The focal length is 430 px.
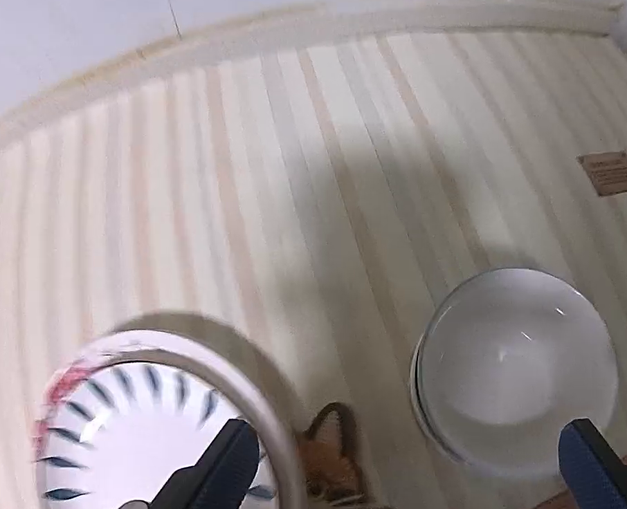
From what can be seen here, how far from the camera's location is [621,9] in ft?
1.31

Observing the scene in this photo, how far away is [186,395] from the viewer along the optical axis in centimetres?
26.0

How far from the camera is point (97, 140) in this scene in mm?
380

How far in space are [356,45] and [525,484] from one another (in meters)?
0.44

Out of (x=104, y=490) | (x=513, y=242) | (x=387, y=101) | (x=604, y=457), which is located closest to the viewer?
(x=604, y=457)

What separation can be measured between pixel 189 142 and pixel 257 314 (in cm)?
17.4

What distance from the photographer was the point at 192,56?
1.263 feet

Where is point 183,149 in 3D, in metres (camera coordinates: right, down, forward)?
(-0.120, -0.095, 0.368)

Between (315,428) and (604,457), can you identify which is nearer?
(604,457)

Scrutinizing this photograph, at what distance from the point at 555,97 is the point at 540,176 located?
0.12 metres

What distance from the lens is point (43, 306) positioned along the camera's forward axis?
0.32m

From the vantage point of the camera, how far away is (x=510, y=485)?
0.25 meters

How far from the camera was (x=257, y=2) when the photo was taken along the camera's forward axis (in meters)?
0.36

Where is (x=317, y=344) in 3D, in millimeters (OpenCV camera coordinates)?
(2, 64, 300)

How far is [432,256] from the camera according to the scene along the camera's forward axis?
32.2 cm

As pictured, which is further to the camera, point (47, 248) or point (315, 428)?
point (47, 248)

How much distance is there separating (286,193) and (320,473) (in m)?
0.22

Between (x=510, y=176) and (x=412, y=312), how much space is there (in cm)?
15.9

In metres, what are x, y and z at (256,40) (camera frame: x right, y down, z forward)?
(-0.067, -0.215, 0.390)

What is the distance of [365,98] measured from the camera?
1.254ft

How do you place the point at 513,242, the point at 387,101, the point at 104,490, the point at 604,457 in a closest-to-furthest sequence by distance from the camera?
the point at 604,457 < the point at 104,490 < the point at 513,242 < the point at 387,101

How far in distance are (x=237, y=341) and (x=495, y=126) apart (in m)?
0.30
